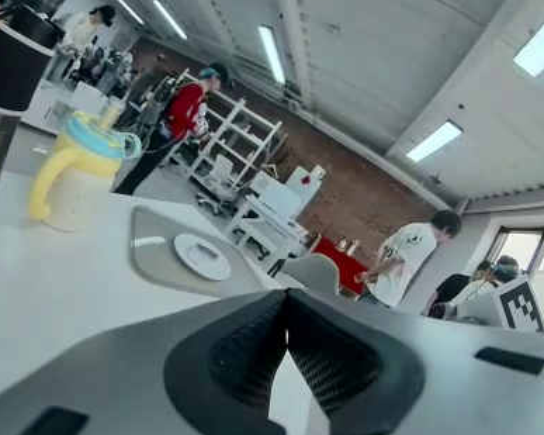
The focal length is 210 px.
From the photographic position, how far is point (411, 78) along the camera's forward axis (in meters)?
1.64

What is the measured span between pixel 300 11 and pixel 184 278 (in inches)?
107.71

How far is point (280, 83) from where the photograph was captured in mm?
3162

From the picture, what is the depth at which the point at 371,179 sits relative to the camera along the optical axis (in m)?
3.29

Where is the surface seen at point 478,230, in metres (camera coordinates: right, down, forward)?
(2.887, 0.308, 2.293)

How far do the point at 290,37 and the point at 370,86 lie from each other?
1.17 meters

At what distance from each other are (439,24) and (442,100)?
76.4 centimetres

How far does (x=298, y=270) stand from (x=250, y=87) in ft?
11.93

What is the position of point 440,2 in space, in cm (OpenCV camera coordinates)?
(121.3, -149.3, 77.4)

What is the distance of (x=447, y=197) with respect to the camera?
2.94 meters

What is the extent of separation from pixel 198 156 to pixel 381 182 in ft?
10.21

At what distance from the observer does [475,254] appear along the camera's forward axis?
2.20m

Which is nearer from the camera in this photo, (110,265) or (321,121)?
(110,265)

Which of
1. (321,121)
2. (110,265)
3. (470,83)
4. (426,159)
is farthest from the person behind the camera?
(321,121)

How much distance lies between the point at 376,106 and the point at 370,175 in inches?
47.81

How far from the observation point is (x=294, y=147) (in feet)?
11.37

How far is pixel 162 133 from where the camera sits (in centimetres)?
170.6

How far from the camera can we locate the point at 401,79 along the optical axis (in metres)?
1.75

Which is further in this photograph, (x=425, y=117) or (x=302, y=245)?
(x=302, y=245)

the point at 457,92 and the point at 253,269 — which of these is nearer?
the point at 253,269

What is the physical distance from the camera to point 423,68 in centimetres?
143.4

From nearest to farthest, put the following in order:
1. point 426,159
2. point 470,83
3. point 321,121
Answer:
1. point 470,83
2. point 426,159
3. point 321,121

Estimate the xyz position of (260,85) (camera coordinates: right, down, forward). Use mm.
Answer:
(-240, -2423, 3467)
